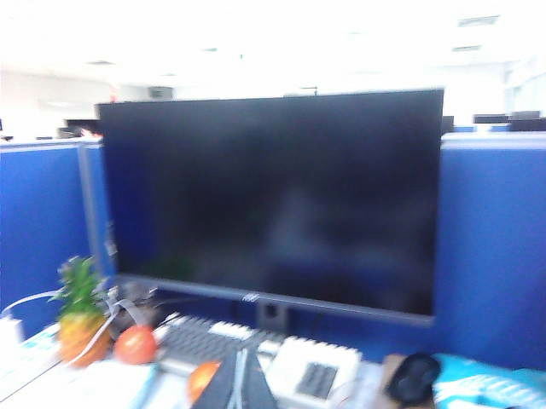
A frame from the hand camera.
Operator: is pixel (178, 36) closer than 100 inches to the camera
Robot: no
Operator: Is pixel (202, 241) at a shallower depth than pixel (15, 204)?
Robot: yes
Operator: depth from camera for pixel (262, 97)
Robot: 24.0 inches
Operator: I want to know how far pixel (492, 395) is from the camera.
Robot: 23.3 inches
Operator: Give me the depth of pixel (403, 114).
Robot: 21.4 inches
